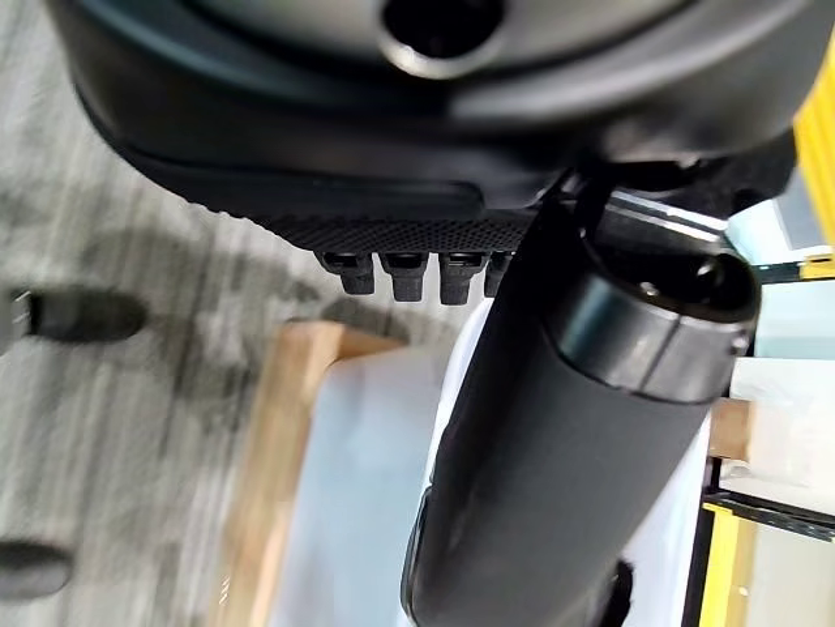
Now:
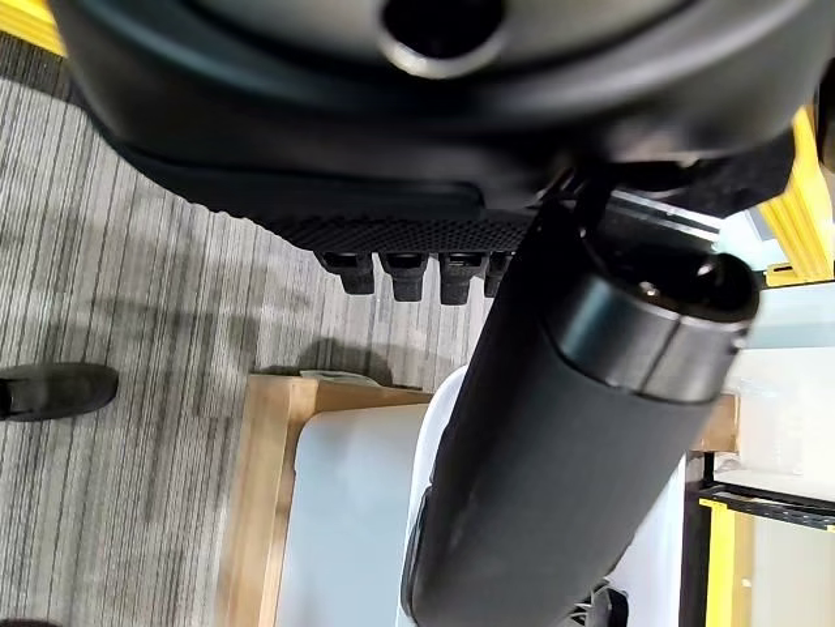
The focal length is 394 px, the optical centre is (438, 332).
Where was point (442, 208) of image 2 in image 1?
on the gripper
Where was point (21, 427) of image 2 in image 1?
[49, 347]
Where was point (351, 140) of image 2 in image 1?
on the gripper
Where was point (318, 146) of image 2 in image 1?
on the gripper
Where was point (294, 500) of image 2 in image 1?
[310, 444]
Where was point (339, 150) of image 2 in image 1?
on the gripper
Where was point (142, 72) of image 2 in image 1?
on the gripper
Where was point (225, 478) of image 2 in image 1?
[240, 423]
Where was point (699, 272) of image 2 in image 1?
on the gripper
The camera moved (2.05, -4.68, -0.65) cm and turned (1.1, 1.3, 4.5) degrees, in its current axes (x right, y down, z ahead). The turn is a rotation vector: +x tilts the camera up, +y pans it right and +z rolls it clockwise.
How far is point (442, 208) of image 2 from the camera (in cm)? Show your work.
Match in image 1: it moves with the camera, so can't triangulate
Depth by eye ≈ 6.1 cm
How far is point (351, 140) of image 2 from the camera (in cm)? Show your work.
Match in image 1: it moves with the camera, so can't triangulate
Depth by eye ≈ 5.0 cm
